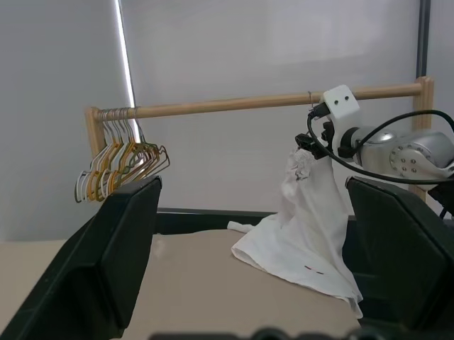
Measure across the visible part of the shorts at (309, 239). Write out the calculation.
Real size ≈ 19.0 cm
Edge pixels: (289, 281), (336, 186)
Size in the image = √((336 − 289)² + (281 − 186)²) = 106 px
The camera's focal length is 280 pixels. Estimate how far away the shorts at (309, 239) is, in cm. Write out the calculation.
Distance from the camera = focal length × real size / size in the image = 280 × 19.0 / 106 = 50.2 cm
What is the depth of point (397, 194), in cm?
7.7
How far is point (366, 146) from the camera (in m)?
0.359
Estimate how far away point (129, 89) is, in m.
1.240
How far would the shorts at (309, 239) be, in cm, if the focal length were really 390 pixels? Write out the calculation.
Distance from the camera = focal length × real size / size in the image = 390 × 19.0 / 106 = 69.9 cm
